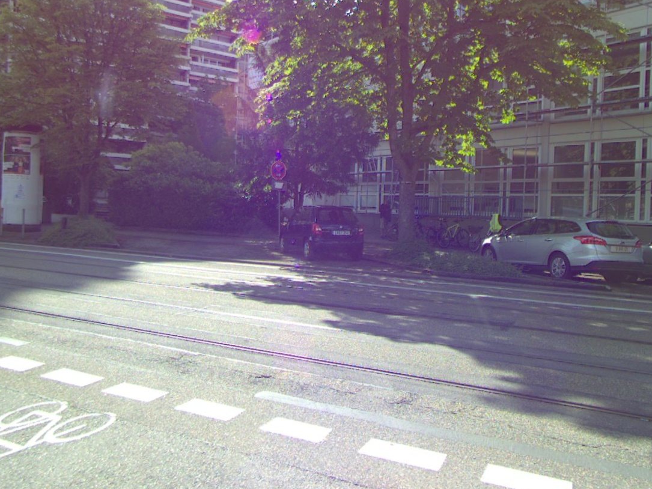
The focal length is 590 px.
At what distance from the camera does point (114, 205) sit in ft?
89.3

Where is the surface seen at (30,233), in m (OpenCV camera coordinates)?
(-10.59, -0.36, 20.58)

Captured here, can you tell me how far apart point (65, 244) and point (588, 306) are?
1430 cm

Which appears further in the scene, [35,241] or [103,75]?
[103,75]

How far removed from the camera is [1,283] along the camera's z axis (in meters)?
8.65

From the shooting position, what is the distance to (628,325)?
753cm

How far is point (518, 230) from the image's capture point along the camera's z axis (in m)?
15.3

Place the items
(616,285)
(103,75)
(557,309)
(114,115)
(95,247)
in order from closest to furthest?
(557,309) → (616,285) → (95,247) → (114,115) → (103,75)

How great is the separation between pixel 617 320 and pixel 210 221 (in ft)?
64.2

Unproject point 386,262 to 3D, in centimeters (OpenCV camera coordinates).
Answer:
(149, 41, 1491)

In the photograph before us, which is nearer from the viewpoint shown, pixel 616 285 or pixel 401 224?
pixel 616 285

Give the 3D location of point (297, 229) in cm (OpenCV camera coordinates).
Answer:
(-83, -40, 1677)

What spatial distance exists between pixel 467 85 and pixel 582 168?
25.9 ft

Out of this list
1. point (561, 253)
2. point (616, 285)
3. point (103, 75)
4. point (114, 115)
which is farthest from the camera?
point (103, 75)

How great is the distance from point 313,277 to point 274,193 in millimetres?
12702

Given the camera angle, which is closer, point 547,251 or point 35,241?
point 547,251

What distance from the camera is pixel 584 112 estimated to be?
22561 millimetres

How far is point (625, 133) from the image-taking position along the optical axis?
2159cm

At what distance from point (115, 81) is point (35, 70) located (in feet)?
13.5

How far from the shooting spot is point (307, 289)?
923 centimetres

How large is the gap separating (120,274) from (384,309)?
496 cm

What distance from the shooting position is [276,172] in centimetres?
2010

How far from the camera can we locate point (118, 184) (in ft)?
89.3
